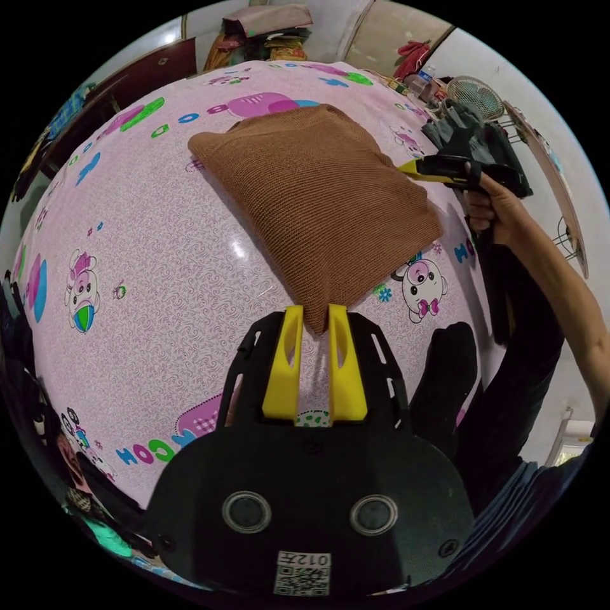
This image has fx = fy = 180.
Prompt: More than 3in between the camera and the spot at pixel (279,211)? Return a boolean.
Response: true

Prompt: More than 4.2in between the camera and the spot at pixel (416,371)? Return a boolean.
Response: true

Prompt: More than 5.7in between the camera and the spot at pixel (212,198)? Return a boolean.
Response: true

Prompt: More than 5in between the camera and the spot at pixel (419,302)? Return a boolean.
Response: true

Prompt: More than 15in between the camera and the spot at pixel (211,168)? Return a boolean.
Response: false

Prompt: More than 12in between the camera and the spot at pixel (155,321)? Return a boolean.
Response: false

